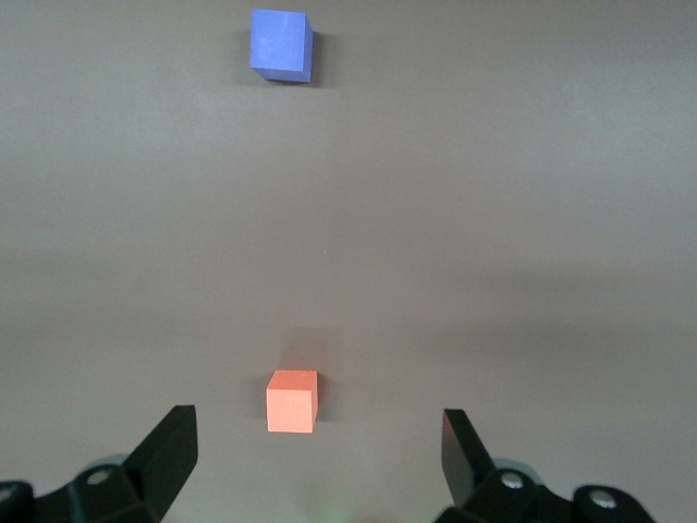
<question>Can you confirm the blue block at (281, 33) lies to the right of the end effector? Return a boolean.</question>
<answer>False</answer>
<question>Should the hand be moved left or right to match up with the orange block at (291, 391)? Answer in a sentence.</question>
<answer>To grasp the orange block at (291, 391), the jaws have to slide left.</answer>
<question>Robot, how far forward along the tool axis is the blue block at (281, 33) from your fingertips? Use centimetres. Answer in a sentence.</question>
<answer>The gripper's remaining advance to be level with the blue block at (281, 33) is 33.1 cm.</answer>
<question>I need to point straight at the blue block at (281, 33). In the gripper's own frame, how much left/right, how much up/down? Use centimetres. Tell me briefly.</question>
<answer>Shift 6.3 cm left and 27.6 cm up.</answer>
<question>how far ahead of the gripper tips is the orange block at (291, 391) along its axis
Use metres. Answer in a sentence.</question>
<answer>The approach depth from the fingertips to the orange block at (291, 391) is about 0.380 m.</answer>
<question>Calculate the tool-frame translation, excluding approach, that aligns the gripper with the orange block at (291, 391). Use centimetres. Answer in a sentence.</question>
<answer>It's 6.5 cm left and 15.6 cm down in the gripper's frame.</answer>
